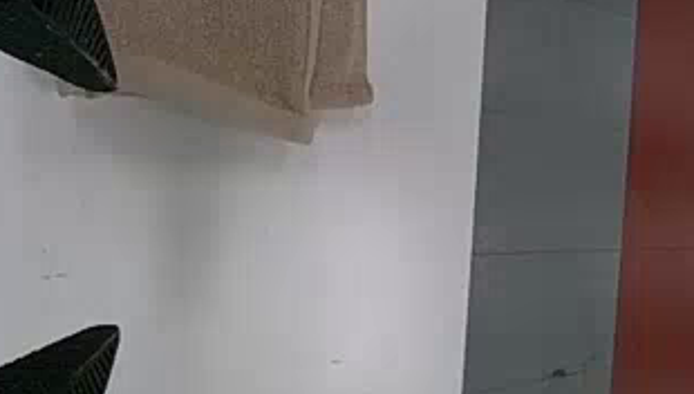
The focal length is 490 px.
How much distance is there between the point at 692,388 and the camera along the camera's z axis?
212.8 centimetres

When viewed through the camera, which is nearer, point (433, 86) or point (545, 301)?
point (433, 86)

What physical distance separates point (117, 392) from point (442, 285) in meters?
0.22

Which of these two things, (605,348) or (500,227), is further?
(605,348)

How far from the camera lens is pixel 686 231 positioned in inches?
80.45

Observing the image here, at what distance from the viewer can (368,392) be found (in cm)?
32.0

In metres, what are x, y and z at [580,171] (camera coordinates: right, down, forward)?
(0.776, -0.085, 1.687)

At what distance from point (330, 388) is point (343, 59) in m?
0.20

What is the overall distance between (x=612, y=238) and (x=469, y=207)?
167.3 cm

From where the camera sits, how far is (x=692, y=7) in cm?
199.6

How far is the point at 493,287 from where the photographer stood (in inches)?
59.14

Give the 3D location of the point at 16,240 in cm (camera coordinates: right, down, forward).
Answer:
(-15.6, 2.1, 21.6)

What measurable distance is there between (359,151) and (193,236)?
11.6 cm

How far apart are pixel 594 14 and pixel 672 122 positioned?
1.944ft

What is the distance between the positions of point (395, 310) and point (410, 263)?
0.03 meters

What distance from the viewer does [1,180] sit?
212 mm

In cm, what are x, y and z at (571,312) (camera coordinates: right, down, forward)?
(75.7, 39.1, 169.8)

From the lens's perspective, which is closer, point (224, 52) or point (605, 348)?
point (224, 52)

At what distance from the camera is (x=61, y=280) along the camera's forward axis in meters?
0.23

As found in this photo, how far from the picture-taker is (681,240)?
2.03 meters

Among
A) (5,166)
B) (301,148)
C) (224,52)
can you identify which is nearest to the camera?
(5,166)

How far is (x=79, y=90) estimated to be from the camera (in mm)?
228

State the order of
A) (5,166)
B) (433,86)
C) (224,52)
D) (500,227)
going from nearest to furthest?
1. (5,166)
2. (224,52)
3. (433,86)
4. (500,227)
